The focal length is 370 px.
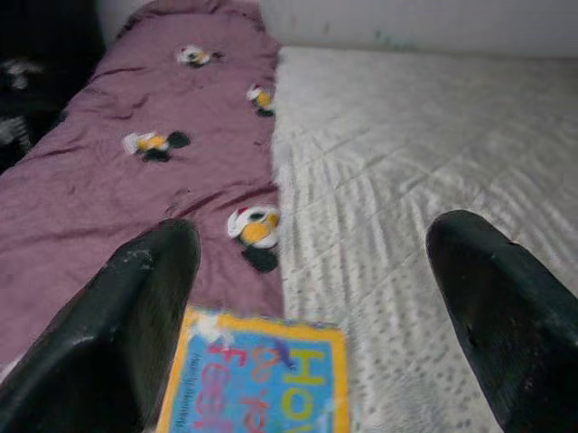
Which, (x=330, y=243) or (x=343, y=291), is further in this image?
(x=330, y=243)

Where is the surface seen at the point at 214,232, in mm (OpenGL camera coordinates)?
(-113, -24, -540)

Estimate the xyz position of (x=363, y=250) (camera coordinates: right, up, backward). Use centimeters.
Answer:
(10.7, -5.2, -55.6)

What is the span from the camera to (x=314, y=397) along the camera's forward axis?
374 mm

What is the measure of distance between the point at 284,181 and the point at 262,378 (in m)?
0.38

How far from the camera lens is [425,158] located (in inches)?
30.19

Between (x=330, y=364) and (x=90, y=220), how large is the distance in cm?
39.9

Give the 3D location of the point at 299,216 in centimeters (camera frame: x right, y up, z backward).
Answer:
(1.2, -0.2, -60.8)

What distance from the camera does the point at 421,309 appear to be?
0.48 metres

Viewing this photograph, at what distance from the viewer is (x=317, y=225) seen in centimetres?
59.2

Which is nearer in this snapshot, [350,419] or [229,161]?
[350,419]

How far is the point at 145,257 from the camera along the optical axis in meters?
0.07

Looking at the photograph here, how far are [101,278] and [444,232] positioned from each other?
0.257ft

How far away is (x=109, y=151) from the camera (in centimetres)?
68.9

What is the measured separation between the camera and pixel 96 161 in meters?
0.67

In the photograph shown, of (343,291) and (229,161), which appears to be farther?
(229,161)

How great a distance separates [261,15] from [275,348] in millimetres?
1141

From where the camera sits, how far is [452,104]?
0.98 m

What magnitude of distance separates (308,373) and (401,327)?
0.460ft

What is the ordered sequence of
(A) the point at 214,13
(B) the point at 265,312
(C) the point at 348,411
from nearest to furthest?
(C) the point at 348,411 → (B) the point at 265,312 → (A) the point at 214,13

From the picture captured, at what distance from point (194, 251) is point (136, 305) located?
3.6cm

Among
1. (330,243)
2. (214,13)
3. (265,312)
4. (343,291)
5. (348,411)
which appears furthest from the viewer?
(214,13)

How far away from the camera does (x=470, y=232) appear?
85mm
